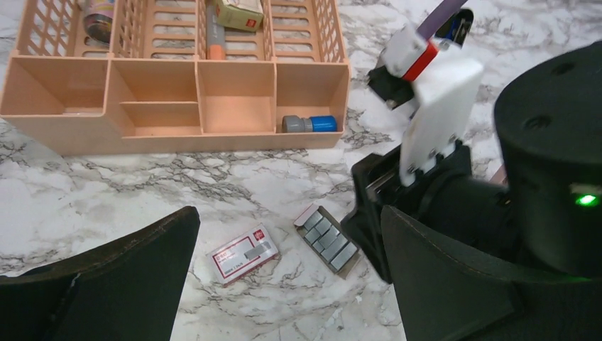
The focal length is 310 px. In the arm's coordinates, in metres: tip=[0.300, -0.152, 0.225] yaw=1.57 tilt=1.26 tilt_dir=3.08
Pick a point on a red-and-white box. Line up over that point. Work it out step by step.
Red-and-white box: at (249, 250)
Where the gripper would land: (262, 259)
Gap right in the picture ~ -0.014 m
Gap up in the picture ~ 0.009 m
Picture right, in the arm's axes = (cos(yaw), sin(yaw)) = (cos(1.57), sin(1.57)) = (0.001, 1.000)
Picture up, in the arm's axes = (-sin(yaw), cos(yaw)) = (-1.000, 0.001)
Move = gap right * picture right + gap up * picture up = -0.014 * (0.001, 1.000) + 0.009 * (-1.000, 0.001) = (-0.009, -0.014) m
Goal = tip + move = (0.300, -0.152) + (-0.009, -0.014) = (0.291, -0.166) m
Length of the move = sqrt((-0.009)**2 + (-0.014)**2) = 0.017 m
Lined up before moving (within 0.02 m)? 0.017 < 0.02, so yes
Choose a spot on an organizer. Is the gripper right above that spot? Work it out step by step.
Organizer: at (134, 96)
Where the gripper would land: (262, 259)
Gap right in the picture ~ -0.154 m
Gap up in the picture ~ 0.176 m
Picture right, in the arm's axes = (cos(yaw), sin(yaw)) = (cos(1.57), sin(1.57)) = (0.001, 1.000)
Picture up, in the arm's axes = (-sin(yaw), cos(yaw)) = (-1.000, 0.001)
Move = gap right * picture right + gap up * picture up = -0.154 * (0.001, 1.000) + 0.176 * (-1.000, 0.001) = (-0.176, -0.154) m
Goal = tip + move = (0.300, -0.152) + (-0.176, -0.154) = (0.124, -0.306) m
Length of the move = sqrt((-0.176)**2 + (-0.154)**2) = 0.234 m
Lined up (within 0.02 m)? 0.234 >= 0.02, so no
